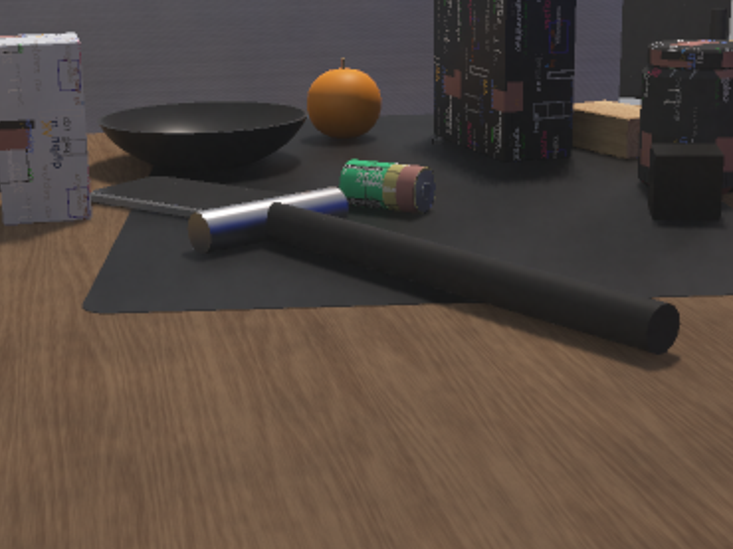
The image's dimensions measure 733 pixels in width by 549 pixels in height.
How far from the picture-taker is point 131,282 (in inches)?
30.01

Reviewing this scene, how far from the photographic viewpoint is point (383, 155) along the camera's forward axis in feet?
3.75

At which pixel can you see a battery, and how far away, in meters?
(389, 187), 0.915 meters

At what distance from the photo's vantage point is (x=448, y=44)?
1.19m

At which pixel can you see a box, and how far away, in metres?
(40,127), 0.899 metres

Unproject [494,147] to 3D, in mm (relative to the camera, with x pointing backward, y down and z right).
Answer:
(-1117, -107, 108)

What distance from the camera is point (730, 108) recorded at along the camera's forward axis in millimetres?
947

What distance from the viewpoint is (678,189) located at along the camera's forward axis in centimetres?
88.8

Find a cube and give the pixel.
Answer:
(686, 181)

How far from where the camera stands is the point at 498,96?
3.606ft

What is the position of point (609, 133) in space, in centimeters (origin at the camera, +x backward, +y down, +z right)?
(-112.1, -11.9, 20.5)

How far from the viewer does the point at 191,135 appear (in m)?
1.03

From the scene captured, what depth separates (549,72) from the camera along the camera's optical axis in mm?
1095
